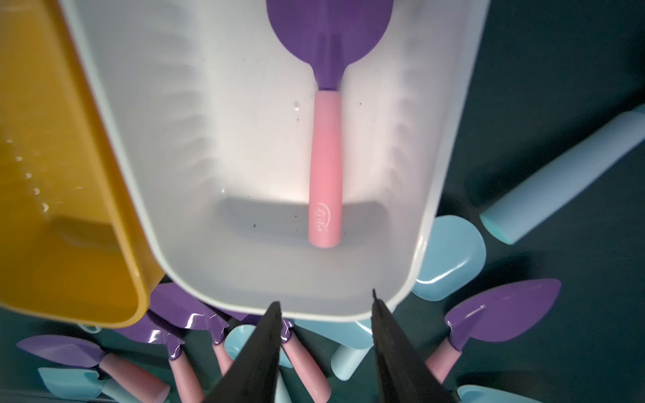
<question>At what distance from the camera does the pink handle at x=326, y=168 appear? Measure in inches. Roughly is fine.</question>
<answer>approx. 6 inches</answer>
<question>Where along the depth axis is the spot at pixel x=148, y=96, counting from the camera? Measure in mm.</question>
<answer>approx. 122 millimeters</answer>
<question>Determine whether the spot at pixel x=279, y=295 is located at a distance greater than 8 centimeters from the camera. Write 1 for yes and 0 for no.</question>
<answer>1</answer>
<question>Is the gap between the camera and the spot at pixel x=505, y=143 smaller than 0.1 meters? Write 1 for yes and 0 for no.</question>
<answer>0</answer>
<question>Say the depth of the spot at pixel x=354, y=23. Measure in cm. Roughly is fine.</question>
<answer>approx. 12 centimeters</answer>
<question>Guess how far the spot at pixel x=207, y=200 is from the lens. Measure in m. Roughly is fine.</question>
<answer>approx. 0.17 meters</answer>
